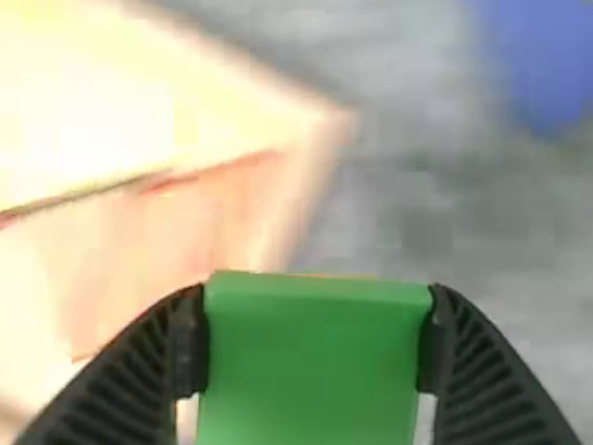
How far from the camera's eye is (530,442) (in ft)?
0.295

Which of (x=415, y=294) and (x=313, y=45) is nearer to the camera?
(x=415, y=294)

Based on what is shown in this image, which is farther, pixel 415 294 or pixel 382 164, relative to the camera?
pixel 382 164

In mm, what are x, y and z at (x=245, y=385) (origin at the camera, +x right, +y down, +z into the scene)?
(-9, 28, 126)

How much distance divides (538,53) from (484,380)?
97mm

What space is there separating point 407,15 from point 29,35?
0.286 ft

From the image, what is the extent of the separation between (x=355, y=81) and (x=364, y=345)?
7.4cm

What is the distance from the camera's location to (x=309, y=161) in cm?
17.1

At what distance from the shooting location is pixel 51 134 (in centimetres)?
17.1

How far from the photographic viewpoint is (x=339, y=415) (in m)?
0.126

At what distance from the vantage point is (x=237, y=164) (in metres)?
0.172

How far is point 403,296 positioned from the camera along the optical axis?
0.123m

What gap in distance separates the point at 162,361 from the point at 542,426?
0.054 metres

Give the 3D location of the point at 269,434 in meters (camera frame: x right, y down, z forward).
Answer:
(-0.005, 0.037, 0.128)

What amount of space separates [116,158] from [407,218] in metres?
0.072

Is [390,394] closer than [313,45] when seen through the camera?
Yes

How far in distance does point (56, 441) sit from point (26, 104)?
0.332ft

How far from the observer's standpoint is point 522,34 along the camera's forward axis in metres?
0.168

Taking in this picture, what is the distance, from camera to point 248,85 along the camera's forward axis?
6.73 inches

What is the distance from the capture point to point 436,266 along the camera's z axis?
7.13 inches

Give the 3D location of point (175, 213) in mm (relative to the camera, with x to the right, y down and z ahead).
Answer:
(-29, -2, 176)
